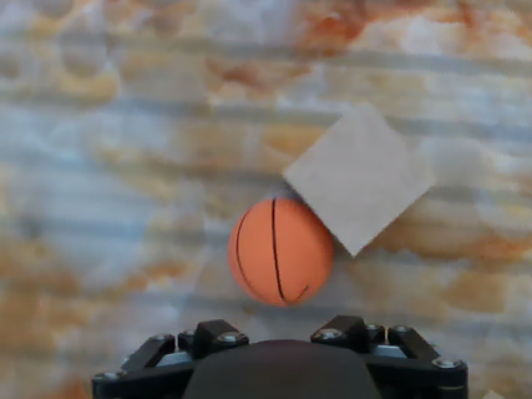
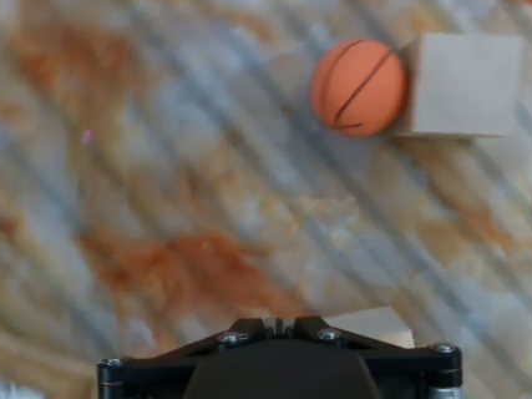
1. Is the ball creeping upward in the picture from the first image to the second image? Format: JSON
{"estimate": "yes"}
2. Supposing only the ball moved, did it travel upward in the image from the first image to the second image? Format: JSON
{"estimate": "yes"}
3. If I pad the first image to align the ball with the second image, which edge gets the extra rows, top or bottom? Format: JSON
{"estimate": "bottom"}
